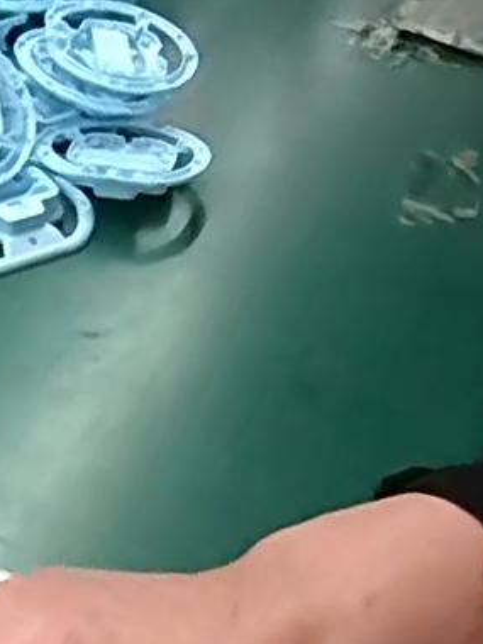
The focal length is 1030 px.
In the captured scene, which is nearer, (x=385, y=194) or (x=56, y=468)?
(x=56, y=468)

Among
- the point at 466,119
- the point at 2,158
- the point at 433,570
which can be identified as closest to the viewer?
the point at 433,570

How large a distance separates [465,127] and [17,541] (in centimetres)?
51.3

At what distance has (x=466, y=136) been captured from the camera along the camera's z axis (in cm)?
79.5

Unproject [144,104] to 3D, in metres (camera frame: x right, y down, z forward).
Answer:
(-0.063, -0.141, 0.660)

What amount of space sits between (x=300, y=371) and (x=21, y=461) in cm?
15.0

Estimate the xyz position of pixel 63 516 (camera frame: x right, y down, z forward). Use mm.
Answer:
(-77, 83, 449)

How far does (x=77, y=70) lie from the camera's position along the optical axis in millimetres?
653

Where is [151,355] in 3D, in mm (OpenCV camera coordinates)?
(-46, 16, 524)

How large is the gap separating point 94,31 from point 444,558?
1.619 ft

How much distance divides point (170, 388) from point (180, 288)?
0.086 metres

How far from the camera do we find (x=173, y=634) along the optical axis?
278mm

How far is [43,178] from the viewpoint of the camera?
1.991 feet

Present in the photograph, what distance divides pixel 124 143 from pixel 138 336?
18.3cm

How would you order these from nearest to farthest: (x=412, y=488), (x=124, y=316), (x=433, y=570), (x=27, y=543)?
(x=433, y=570) → (x=412, y=488) → (x=27, y=543) → (x=124, y=316)

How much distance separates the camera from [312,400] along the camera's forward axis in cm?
52.4

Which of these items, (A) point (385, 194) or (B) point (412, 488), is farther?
(A) point (385, 194)

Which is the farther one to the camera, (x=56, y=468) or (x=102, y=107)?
(x=102, y=107)

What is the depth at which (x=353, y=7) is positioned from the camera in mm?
924

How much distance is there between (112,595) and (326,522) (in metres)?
0.073

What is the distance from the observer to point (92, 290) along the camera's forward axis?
569 millimetres

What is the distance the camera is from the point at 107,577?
30.3 cm

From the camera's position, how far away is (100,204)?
63.1cm
